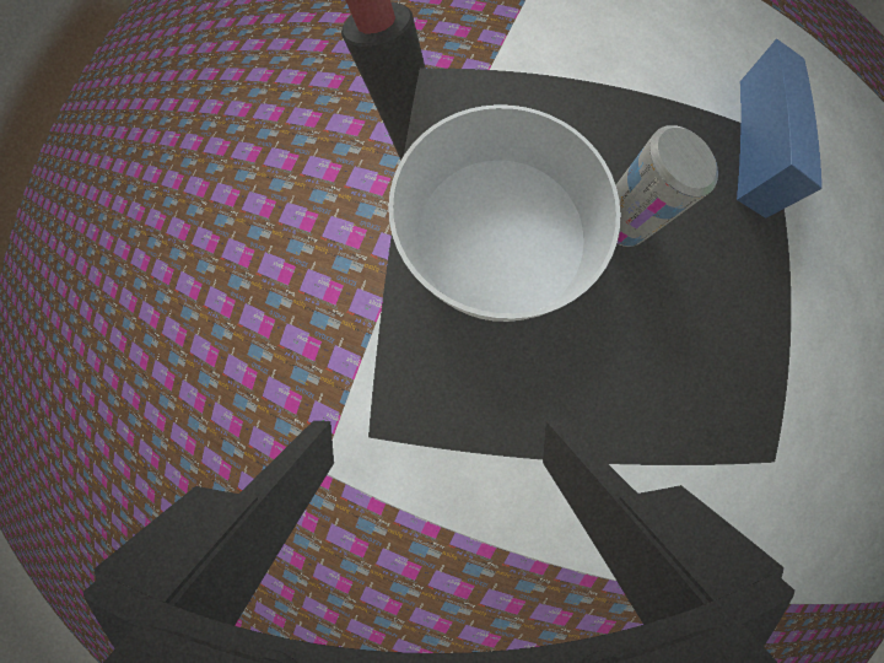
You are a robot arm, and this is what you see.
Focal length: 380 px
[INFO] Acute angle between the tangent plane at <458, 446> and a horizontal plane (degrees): 3°
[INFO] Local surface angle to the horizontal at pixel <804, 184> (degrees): 89°
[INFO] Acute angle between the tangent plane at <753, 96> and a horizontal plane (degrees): 90°
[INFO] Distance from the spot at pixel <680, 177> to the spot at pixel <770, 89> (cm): 27.4cm
